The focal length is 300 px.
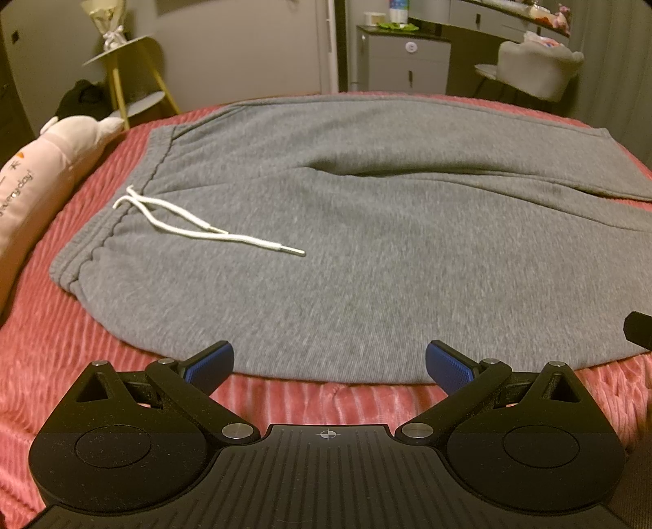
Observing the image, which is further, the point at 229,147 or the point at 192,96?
the point at 192,96

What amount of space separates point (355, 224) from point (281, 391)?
119 millimetres

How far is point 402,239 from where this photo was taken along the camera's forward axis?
0.198 meters

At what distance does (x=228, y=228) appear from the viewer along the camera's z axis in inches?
8.74

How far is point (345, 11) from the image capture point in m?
1.089

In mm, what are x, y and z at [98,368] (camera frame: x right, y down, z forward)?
(-73, 31, 74)

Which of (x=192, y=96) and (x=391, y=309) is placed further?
(x=192, y=96)

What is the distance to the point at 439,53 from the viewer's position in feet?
3.624

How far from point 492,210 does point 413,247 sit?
0.267 ft

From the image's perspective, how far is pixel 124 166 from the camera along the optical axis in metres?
0.398

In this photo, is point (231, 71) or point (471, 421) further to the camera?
point (231, 71)

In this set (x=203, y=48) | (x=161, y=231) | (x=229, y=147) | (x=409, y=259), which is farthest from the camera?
(x=203, y=48)

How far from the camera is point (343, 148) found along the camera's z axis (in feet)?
0.871

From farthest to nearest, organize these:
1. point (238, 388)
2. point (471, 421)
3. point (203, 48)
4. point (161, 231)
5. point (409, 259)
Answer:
1. point (203, 48)
2. point (161, 231)
3. point (409, 259)
4. point (238, 388)
5. point (471, 421)

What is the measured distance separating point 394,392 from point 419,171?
18.8 cm

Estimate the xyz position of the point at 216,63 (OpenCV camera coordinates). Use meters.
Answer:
(-0.666, -1.234, 1.443)

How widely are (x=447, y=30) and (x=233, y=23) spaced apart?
1.161m

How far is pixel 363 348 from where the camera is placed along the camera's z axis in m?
0.155

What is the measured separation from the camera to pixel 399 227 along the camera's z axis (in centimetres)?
20.4

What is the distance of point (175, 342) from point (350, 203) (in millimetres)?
152

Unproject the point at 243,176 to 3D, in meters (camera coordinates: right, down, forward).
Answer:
(-0.077, -0.085, 0.263)

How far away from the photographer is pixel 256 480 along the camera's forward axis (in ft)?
0.151

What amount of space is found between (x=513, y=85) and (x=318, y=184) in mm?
1425
